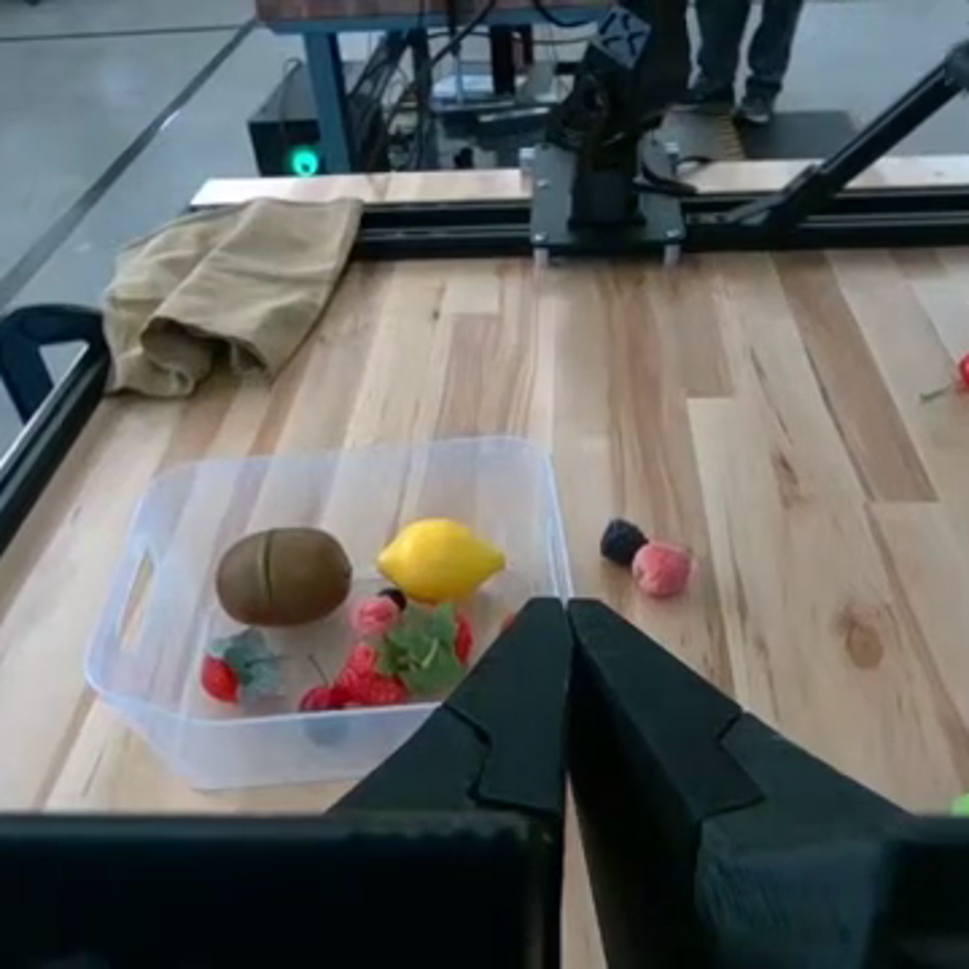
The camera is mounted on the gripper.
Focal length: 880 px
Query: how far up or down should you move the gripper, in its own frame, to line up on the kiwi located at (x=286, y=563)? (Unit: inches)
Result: 4.9 in down
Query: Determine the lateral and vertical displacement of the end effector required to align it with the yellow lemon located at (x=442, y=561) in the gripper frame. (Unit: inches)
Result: 1.5 in left, 4.8 in down
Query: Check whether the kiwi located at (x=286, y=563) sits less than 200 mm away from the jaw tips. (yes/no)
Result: no
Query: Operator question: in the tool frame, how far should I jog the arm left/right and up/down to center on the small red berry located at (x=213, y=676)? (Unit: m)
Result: 0.147 m left, 0.169 m down
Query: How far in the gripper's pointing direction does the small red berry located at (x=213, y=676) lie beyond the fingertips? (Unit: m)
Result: 0.264 m
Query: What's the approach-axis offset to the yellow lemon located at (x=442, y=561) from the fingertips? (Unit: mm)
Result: 295 mm
